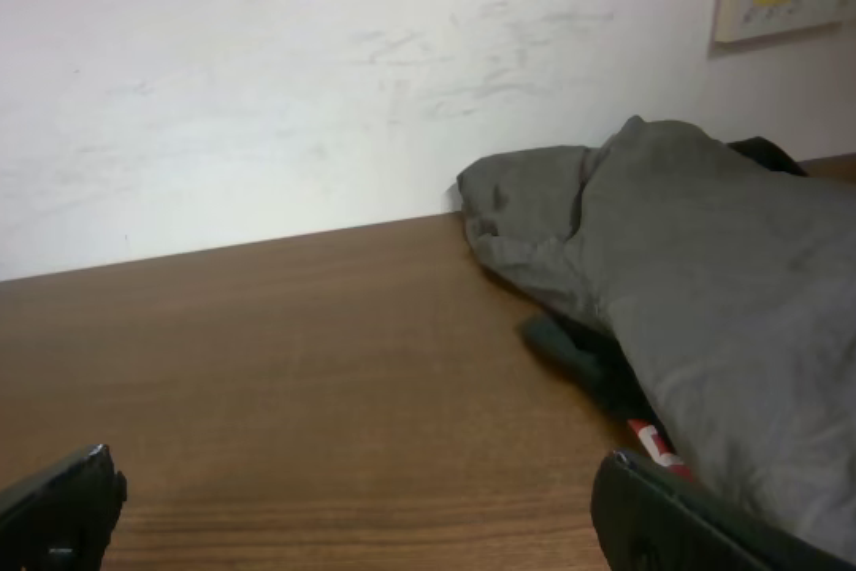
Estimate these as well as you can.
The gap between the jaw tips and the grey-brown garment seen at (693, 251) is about 355 millimeters.
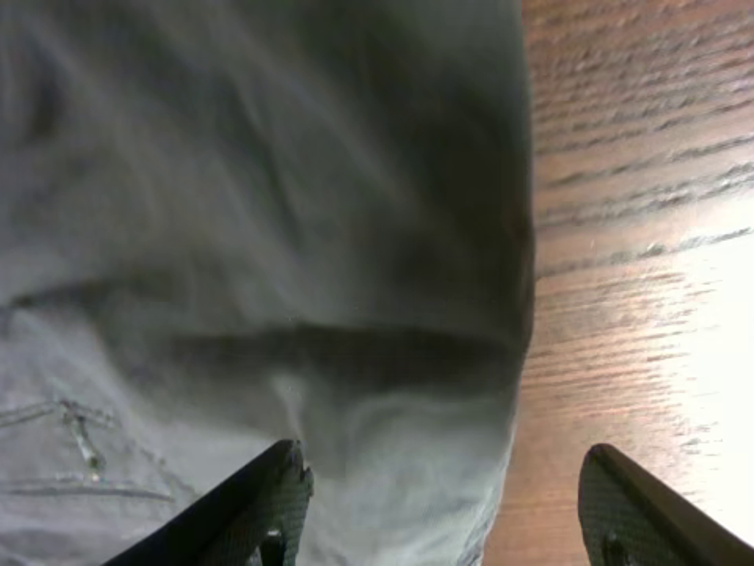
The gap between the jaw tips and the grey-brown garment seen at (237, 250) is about 62 millimeters.
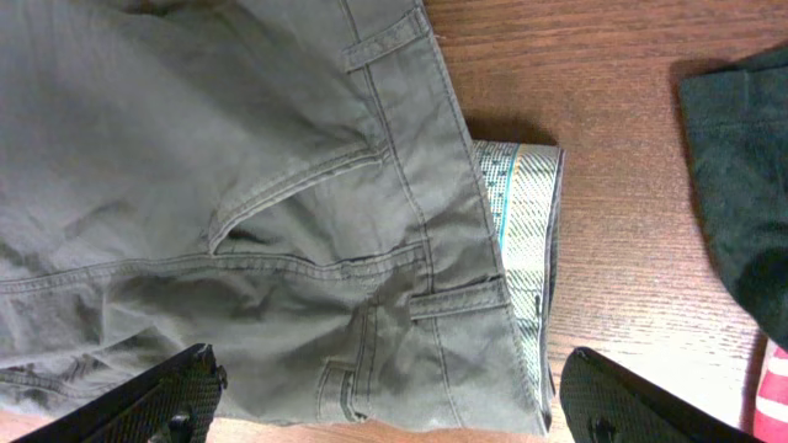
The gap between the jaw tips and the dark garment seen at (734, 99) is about 189 millimeters.
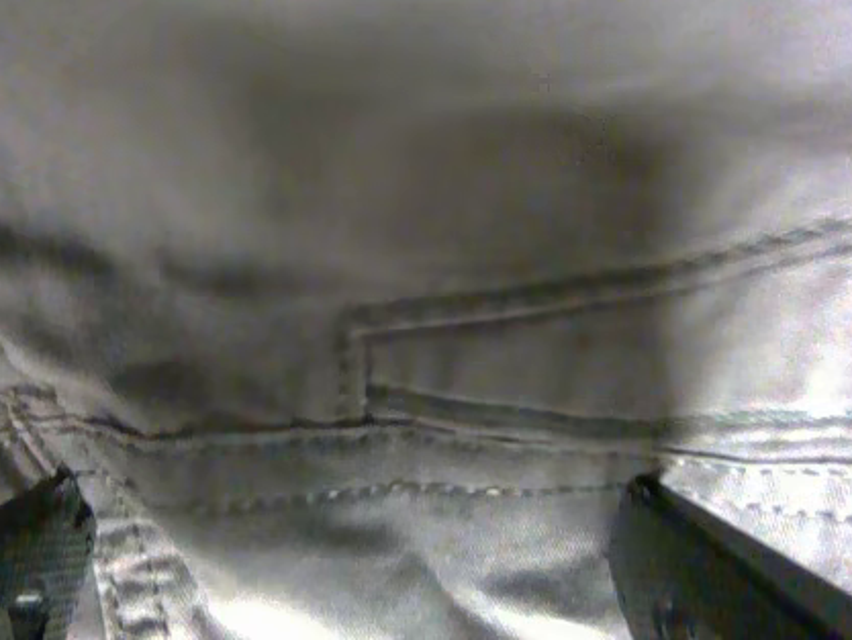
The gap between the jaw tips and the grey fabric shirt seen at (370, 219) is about 42 millimeters.
